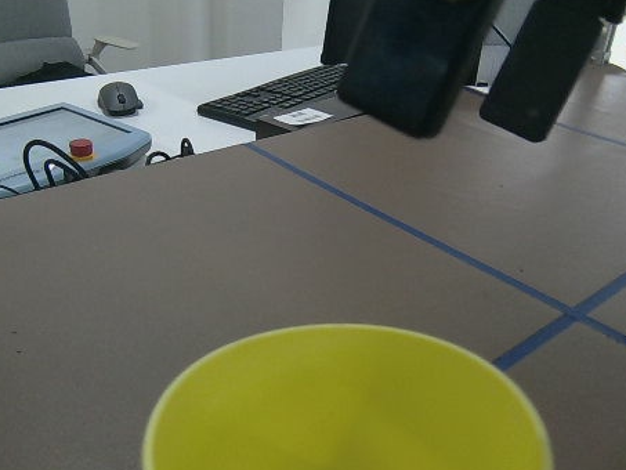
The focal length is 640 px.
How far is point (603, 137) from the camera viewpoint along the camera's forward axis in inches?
32.52

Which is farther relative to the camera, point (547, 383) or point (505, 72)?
point (547, 383)

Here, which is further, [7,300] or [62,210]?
[62,210]

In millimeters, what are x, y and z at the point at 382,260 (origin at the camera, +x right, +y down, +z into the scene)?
(55, 21, 516)

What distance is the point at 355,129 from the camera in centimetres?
78.5

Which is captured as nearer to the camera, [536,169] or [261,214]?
[261,214]

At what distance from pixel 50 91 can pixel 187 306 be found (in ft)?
2.869

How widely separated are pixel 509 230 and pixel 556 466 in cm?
27.5

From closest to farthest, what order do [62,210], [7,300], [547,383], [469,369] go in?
1. [469,369]
2. [547,383]
3. [7,300]
4. [62,210]

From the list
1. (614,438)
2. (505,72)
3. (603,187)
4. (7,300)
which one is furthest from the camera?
(603,187)

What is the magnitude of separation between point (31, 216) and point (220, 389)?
17.75 inches

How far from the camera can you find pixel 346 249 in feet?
1.729

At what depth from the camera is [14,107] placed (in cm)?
106.9

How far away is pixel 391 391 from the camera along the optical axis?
15.3 cm

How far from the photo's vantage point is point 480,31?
0.611 feet

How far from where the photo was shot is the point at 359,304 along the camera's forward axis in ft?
1.505

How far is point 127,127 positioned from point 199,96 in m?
0.298

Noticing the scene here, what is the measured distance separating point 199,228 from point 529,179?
1.192 feet

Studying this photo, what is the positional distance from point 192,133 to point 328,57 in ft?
0.838

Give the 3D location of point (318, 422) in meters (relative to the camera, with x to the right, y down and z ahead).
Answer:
(0.001, 0.045, 0.154)

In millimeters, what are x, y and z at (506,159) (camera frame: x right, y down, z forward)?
(218, -85, 734)

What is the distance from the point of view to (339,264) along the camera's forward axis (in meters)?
0.504

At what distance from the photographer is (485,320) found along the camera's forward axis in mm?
454
